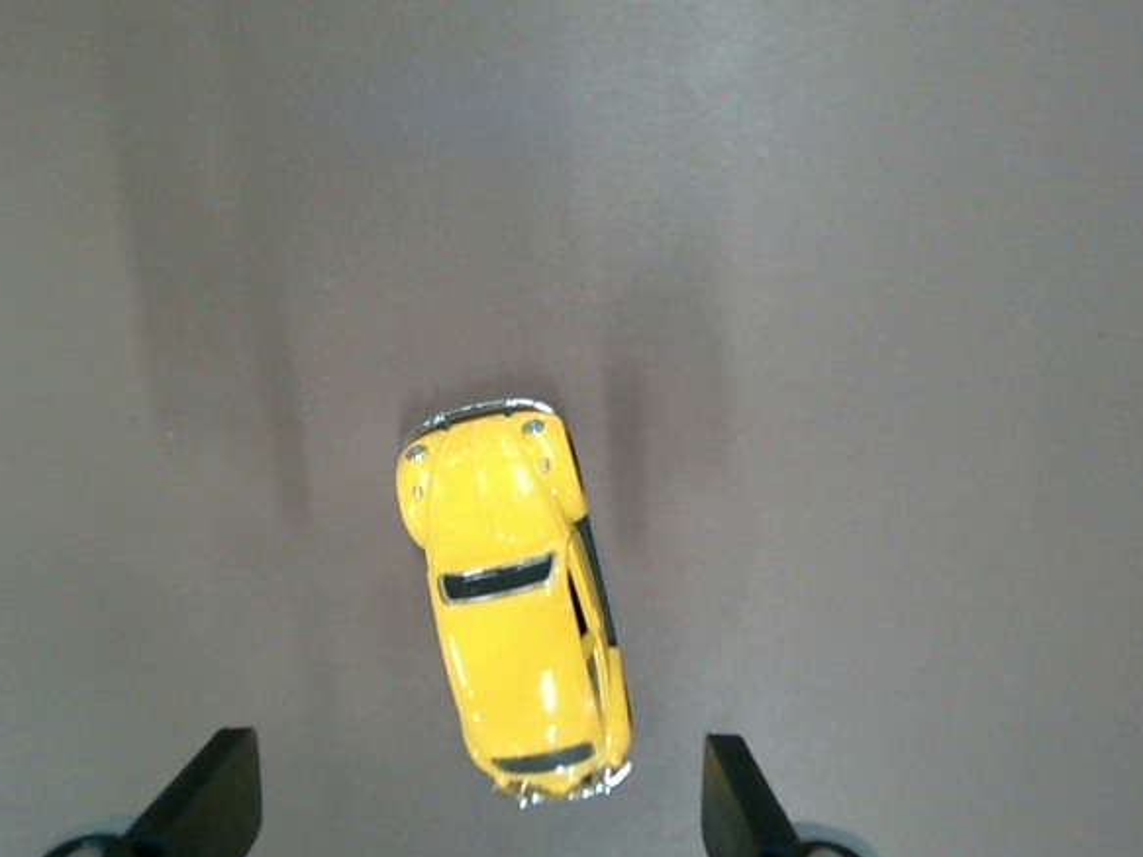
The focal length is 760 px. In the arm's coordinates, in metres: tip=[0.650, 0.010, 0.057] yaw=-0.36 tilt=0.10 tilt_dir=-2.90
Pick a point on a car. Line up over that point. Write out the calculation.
Car: at (510, 616)
Going straight down, the gripper lands at: (501, 699)
Gap right in the picture ≈ 0.004 m
Gap up in the picture ≈ 0.022 m
Picture right, in the arm's axes = (cos(yaw), sin(yaw)) = (cos(-0.36), sin(-0.36)) = (0.936, -0.352)
Picture up, in the arm's axes = (-sin(yaw), cos(yaw)) = (0.352, 0.936)
Move = gap right × picture right + gap up × picture up = 0.004 × (0.936, -0.352) + 0.022 × (0.352, 0.936) = (0.011, 0.019) m
Goal = tip + move = (0.650, 0.010) + (0.011, 0.019) = (0.661, 0.029) m
Length of the move = √(0.011² + 0.019²) = 0.022 m
Already lined up (within 0.02 m)? 0.022 ≥ 0.02, so no
